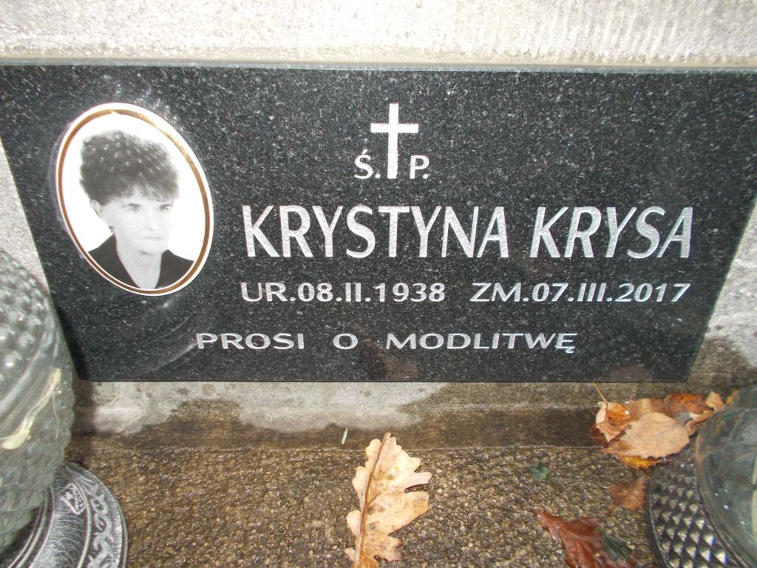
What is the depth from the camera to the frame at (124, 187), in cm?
30.5
